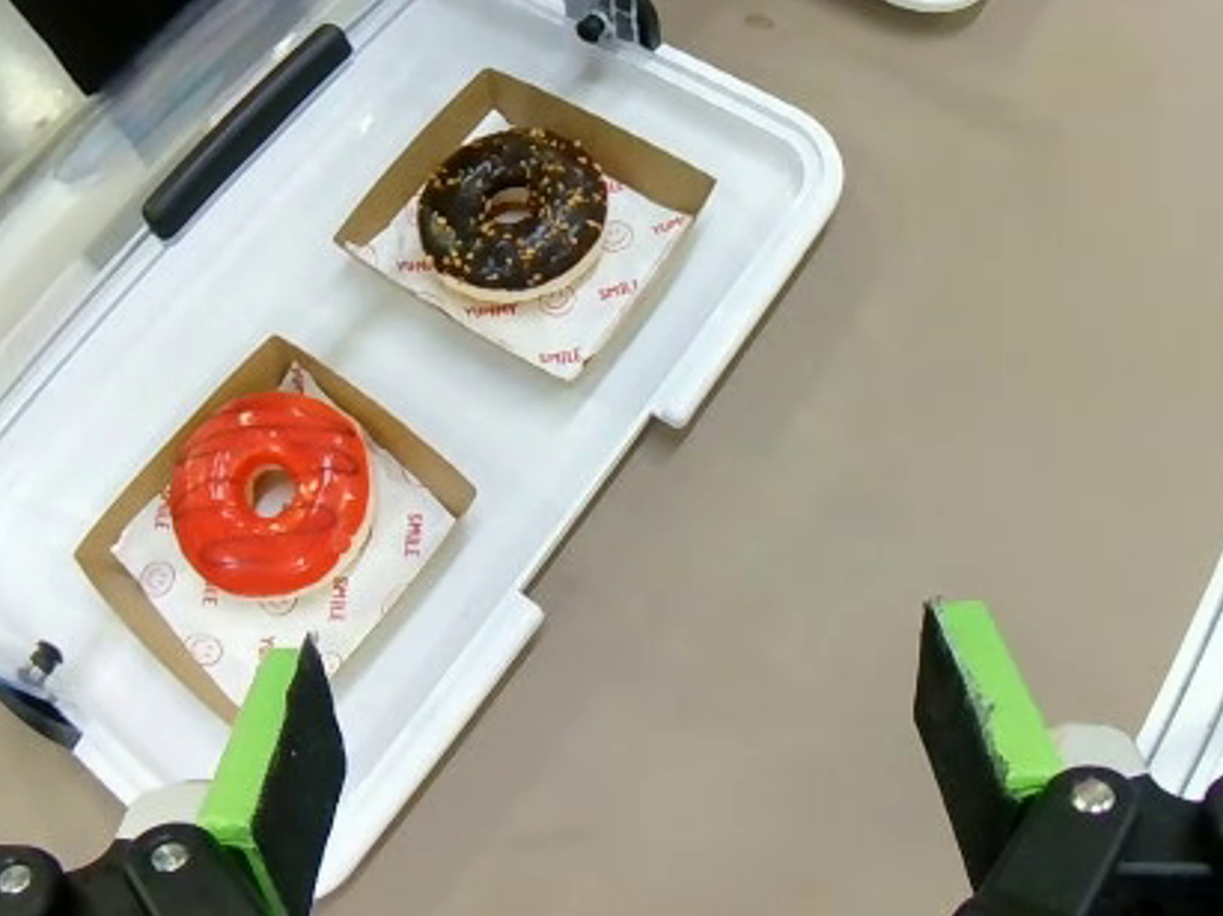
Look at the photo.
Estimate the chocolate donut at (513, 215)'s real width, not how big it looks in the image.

0.090 m

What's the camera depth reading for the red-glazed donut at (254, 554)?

0.438 m

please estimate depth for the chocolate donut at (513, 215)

0.516 m

